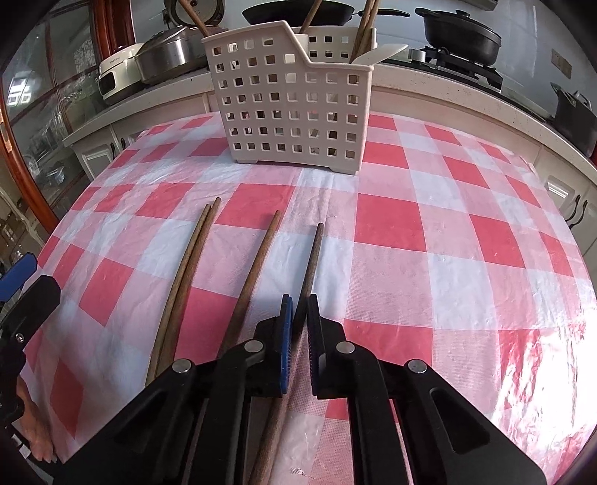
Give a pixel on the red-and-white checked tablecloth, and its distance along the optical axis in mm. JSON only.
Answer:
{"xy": [392, 223], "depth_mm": 170}

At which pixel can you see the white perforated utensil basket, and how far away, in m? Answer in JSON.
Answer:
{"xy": [291, 100], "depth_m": 0.168}

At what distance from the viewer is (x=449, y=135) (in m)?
0.29

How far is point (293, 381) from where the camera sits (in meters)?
0.10

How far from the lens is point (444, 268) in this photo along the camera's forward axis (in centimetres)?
14.1

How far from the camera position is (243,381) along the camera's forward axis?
0.06 m

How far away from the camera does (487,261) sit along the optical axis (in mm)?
140

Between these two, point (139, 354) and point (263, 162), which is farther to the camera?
point (263, 162)

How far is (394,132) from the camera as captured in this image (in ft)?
0.93

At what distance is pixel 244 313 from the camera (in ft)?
0.43

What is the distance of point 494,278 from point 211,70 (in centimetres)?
30.0

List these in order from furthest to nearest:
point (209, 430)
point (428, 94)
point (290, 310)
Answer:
1. point (428, 94)
2. point (290, 310)
3. point (209, 430)

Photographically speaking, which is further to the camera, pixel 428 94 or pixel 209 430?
pixel 428 94

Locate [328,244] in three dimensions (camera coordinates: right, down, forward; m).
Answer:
(0.020, -0.002, 0.161)

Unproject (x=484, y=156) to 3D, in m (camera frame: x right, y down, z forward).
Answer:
(0.288, -0.141, 0.252)

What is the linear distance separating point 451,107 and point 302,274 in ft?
1.28

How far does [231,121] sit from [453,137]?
33.5 centimetres

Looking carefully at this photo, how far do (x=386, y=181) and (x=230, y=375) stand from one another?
206mm

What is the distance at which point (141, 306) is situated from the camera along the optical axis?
13.5cm
